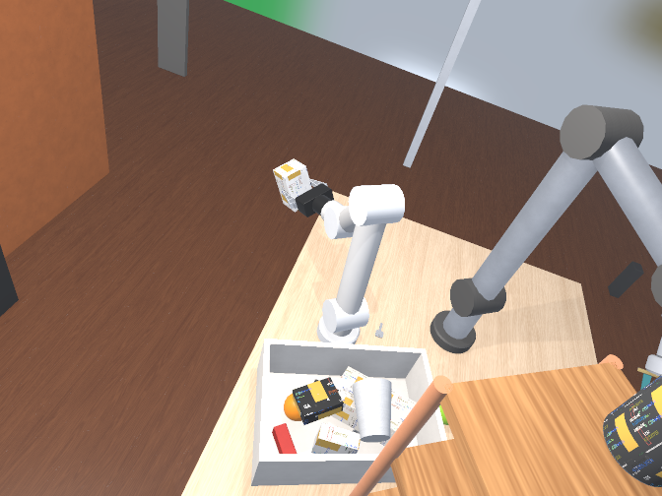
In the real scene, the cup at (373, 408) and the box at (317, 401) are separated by eleven centimetres, point to point.
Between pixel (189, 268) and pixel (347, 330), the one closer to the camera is pixel (347, 330).
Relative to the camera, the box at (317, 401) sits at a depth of ninety-four centimetres.
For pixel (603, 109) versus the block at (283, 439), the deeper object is the block at (283, 439).
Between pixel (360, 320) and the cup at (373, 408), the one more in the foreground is the cup at (373, 408).
